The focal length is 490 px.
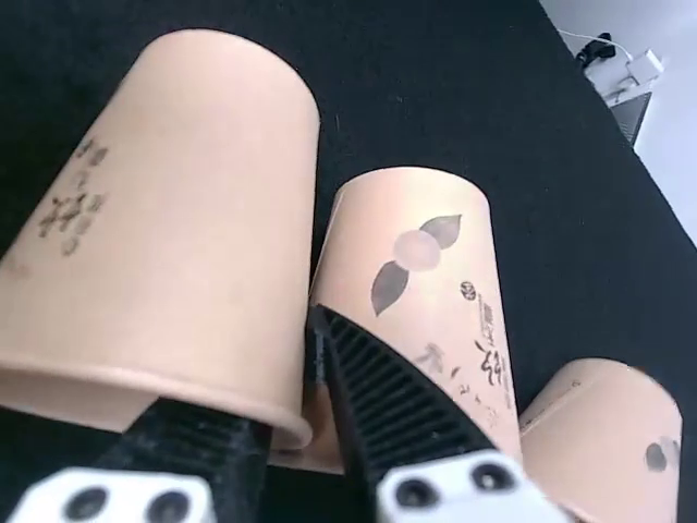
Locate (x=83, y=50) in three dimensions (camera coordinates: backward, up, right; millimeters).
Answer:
(-155, 64, -81)

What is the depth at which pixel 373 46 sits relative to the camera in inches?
8.84

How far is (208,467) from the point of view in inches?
3.25

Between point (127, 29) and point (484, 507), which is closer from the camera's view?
point (484, 507)

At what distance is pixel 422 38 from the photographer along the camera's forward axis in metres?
0.244

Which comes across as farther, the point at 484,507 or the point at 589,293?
the point at 589,293

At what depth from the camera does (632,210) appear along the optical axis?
12.60 inches

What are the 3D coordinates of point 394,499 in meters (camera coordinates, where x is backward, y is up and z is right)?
(-0.077, -0.038, 0.008)

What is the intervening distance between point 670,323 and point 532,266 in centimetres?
13.4

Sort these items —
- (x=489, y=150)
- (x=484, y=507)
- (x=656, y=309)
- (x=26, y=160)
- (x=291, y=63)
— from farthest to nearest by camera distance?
(x=656, y=309) → (x=489, y=150) → (x=291, y=63) → (x=26, y=160) → (x=484, y=507)

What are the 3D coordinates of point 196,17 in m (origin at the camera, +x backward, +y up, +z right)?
(-0.179, 0.085, -0.052)

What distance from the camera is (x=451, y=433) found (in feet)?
0.298

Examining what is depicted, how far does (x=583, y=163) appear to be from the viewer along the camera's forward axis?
11.80 inches

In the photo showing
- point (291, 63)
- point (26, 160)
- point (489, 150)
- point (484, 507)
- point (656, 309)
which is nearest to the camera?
point (484, 507)

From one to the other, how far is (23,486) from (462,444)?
11.1 centimetres

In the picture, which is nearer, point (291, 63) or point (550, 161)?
point (291, 63)

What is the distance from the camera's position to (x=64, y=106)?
149 mm

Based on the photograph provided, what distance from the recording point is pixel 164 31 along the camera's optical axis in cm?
17.1

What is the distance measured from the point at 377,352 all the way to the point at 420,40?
0.186m

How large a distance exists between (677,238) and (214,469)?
37.0cm

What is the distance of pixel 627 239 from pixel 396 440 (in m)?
0.279

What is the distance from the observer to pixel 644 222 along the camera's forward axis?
1.066ft

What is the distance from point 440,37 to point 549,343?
164mm
